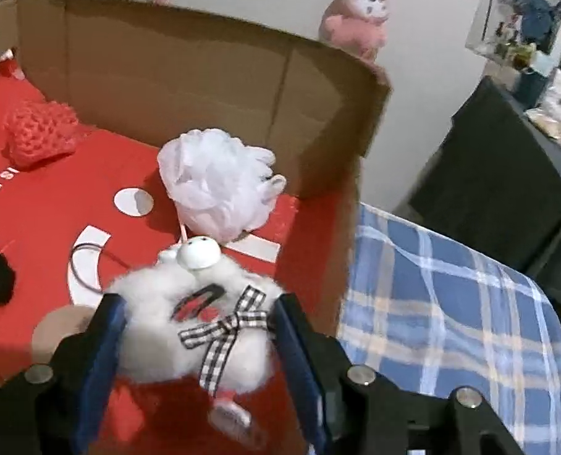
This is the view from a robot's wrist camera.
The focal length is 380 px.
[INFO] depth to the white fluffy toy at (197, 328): 10.3cm
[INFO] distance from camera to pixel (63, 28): 27.2cm
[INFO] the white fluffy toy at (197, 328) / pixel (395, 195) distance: 135.0cm
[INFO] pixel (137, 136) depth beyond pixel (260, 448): 17.4cm
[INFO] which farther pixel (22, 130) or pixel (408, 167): pixel (408, 167)
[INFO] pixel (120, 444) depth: 15.8cm
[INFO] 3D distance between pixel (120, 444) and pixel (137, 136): 27.7cm
